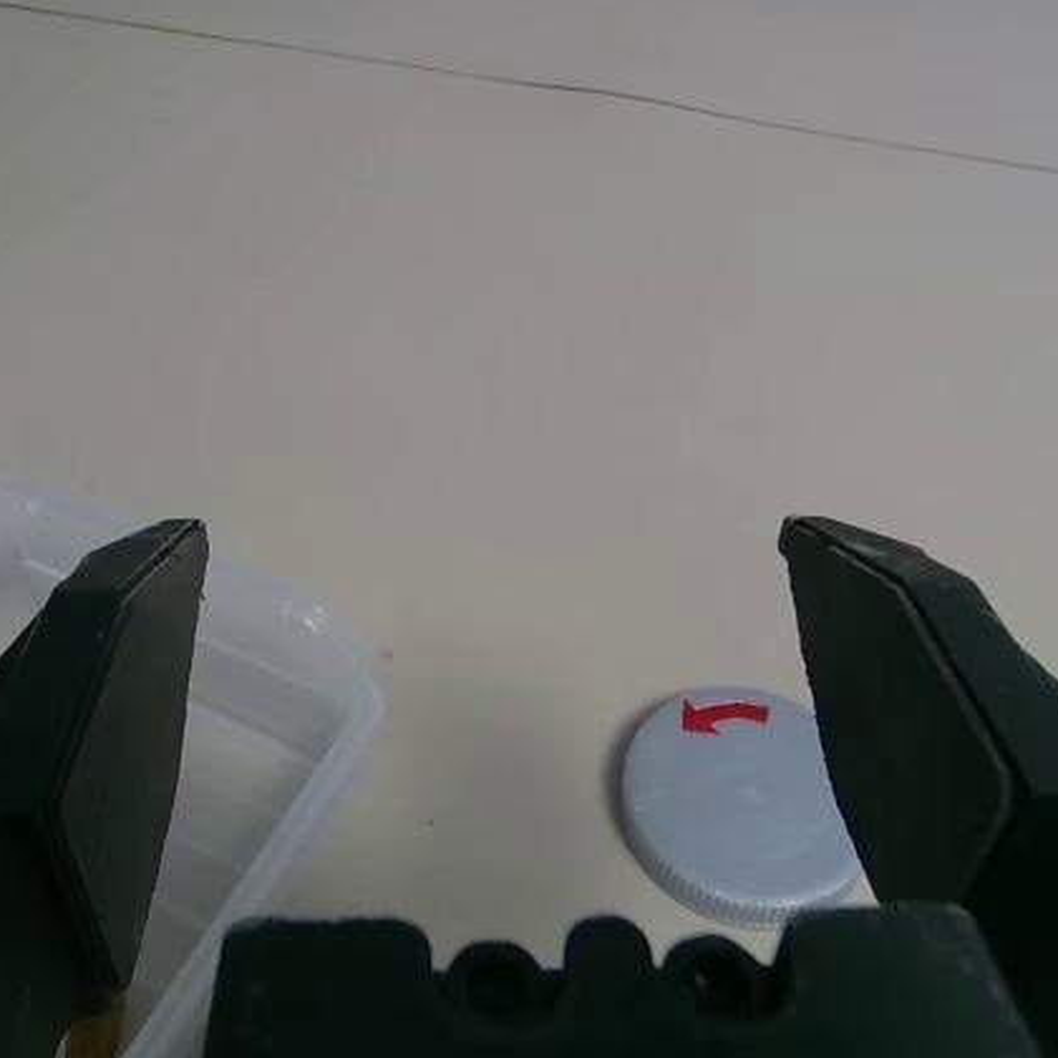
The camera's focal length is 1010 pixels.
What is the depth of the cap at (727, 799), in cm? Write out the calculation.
True size ≈ 5.0 cm
Edges: (694, 692), (766, 925)
Size in the image = √((766 − 694)² + (925 − 692)²) = 244 px
Depth = focal length × true size / size in the image = 1010 × 5.0 / 244 = 20.7 cm
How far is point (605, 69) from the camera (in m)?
0.486
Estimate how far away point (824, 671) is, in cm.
11.6
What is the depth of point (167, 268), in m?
0.376
